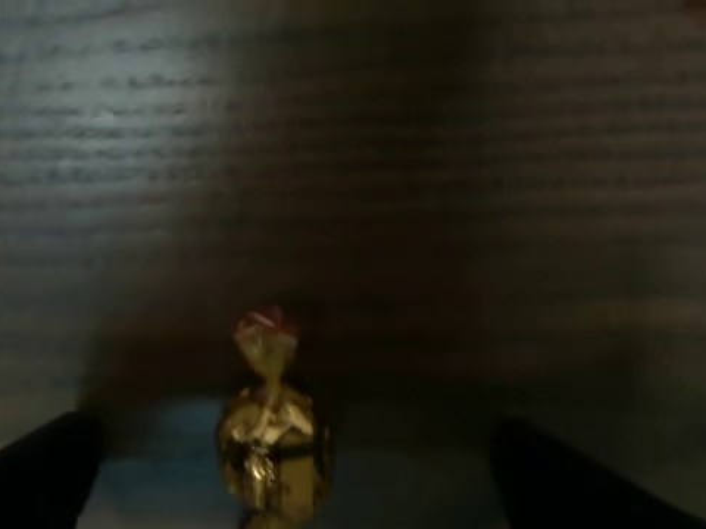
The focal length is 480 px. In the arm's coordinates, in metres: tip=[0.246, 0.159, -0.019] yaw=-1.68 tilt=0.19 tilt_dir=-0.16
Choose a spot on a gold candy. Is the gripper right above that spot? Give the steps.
Gold candy: at (269, 432)
Spot straight below the gripper: (300, 416)
Gap right in the image: about -0.006 m
Gap up in the image: about 0.007 m (measured in the arm's xy plane; from this camera angle, the point appears below the landing spot)
Image right, in the arm's axes = (cos(yaw), sin(yaw)) = (cos(-1.68), sin(-1.68)) = (-0.109, -0.994)
Image up, in the arm's axes = (-sin(yaw), cos(yaw)) = (0.994, -0.109)
Move = gap right * image right + gap up * image up = -0.006 * (-0.109, -0.994) + 0.007 * (0.994, -0.109) = (0.008, 0.005) m
Target = tip + move = (0.246, 0.159) + (0.008, 0.005) = (0.254, 0.164) m
Distance to move = sqrt(0.008^2 + 0.005^2) = 0.009 m
Lined up (within 0.02 m)? 0.009 < 0.02, so yes
